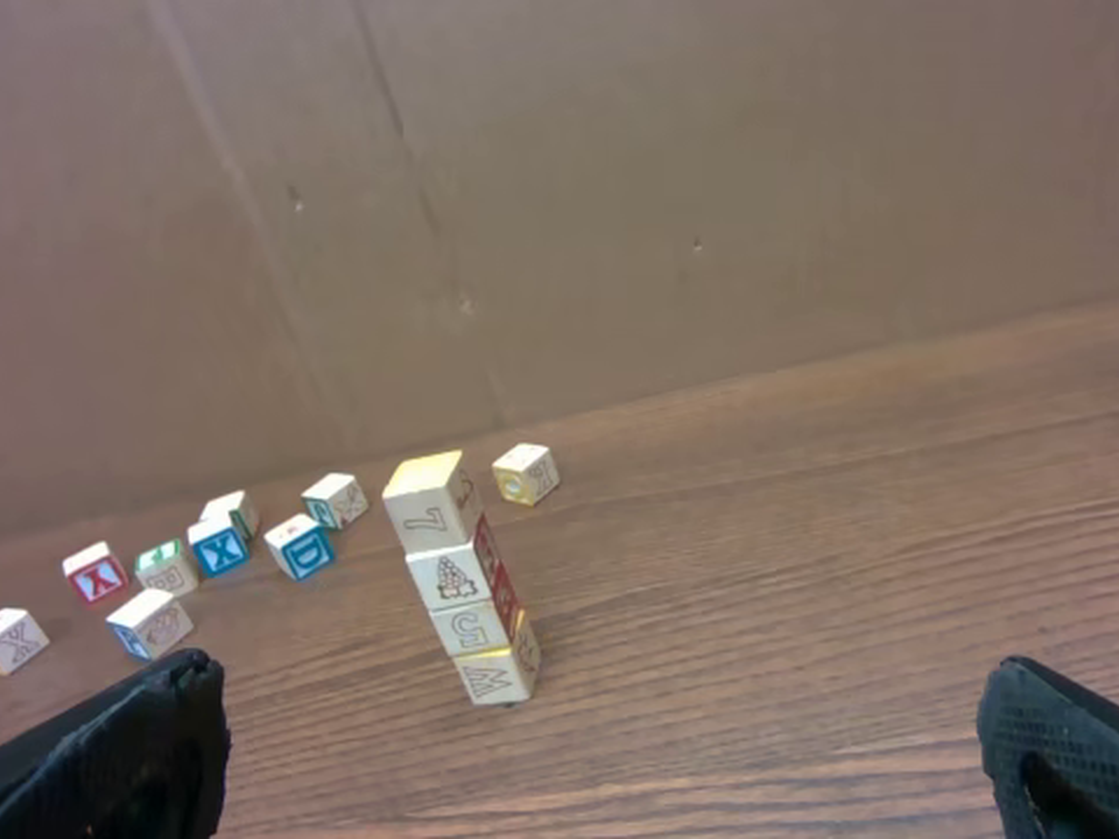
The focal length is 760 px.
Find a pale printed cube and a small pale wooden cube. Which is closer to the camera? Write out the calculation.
Pale printed cube: at (500, 672), depth ~ 35.0 cm
Small pale wooden cube: at (432, 499), depth ~ 31.1 cm
Compare the depths: 31.1 < 35.0
Answer: small pale wooden cube
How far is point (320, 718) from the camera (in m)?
0.382
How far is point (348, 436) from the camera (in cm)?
67.6
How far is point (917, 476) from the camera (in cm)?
43.9
